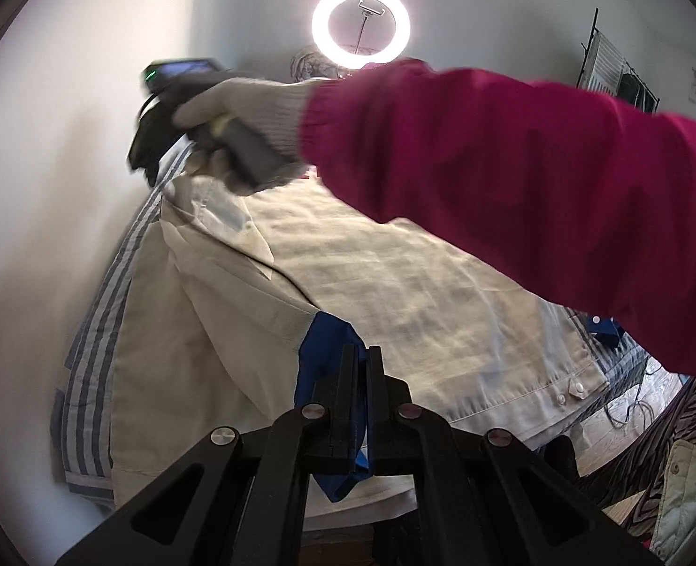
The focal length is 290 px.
Can you tell how far the cream jacket at pixel column 381, row 285 is from the camera? Report lengths in millimetres. Answer: 332
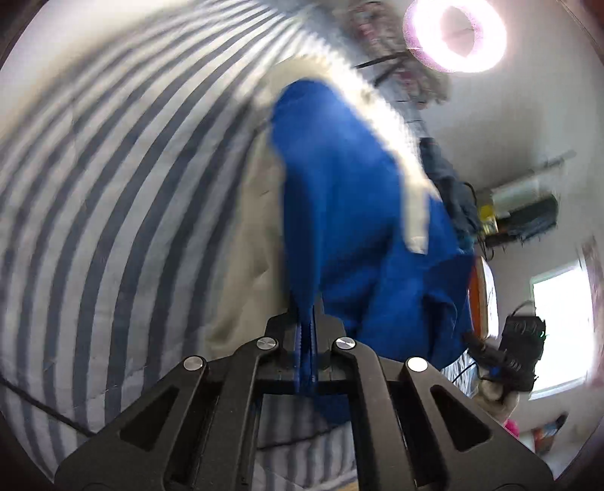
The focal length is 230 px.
Can you tell how far the blue-and-white striped quilted bedspread at pixel column 113, row 189 is from the camera? Report lengths in millimetres. Answer: 102
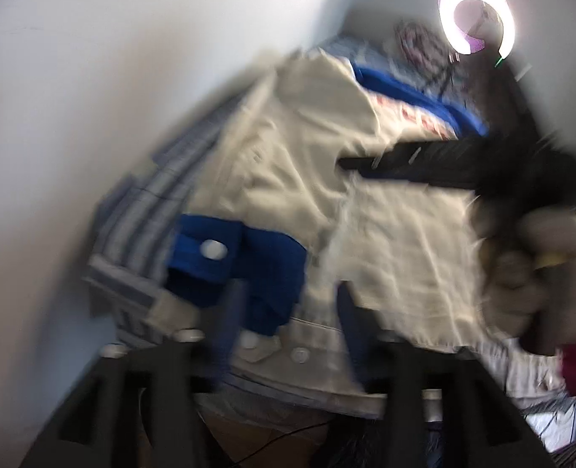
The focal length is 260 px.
Can you tell how far the cream jacket at pixel column 287, row 166 is from the camera? Report lengths in millimetres. Answer: 230
